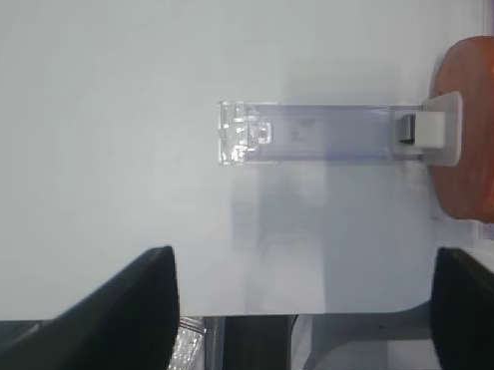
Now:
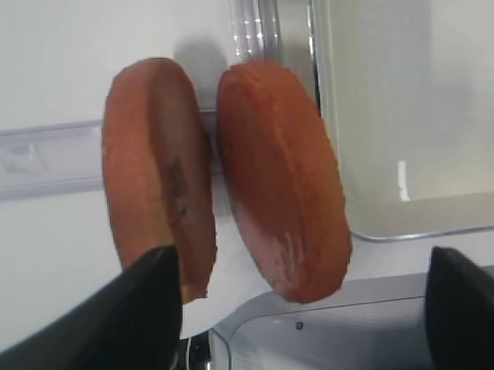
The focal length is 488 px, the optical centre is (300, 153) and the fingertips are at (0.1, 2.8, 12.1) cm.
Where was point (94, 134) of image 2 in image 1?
[376, 115]
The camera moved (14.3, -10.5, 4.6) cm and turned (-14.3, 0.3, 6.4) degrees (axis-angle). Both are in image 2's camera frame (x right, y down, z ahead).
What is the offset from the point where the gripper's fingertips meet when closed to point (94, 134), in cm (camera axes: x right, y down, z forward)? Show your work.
Match in image 1: (376, 115)
Lens distortion: small
Corrected for the turn = (376, 115) rotated by (14.3, -0.3, -6.4) degrees = (365, -21)
Disparity in x = 365 - 94 = 271 px
Pixels from centre = 365 - 300 = 65 px
Depth = (focal length × move right - pixels from centre × move ahead) / disparity = (488 × 14.3 - 65 × 4.6) / 271 = (6978.4 - 299) / 271 = 6679.4 / 271 = 24.6 cm
Right of the camera = (x - centre x) × depth / focal length = (94 - 300) × 24.6 / 488 = -10.4 cm
Down from the camera = (y - centre y) × depth / focal length = (134 - 153) × 24.6 / 488 = -1.0 cm
From the fingertips = (right, down, depth) - fingertips = (-10.4, -1.0, 24.6) - (0.1, 2.8, 12.1) = (-10.5, -3.8, 12.5) cm
Would the fingertips close on that exact spot? no
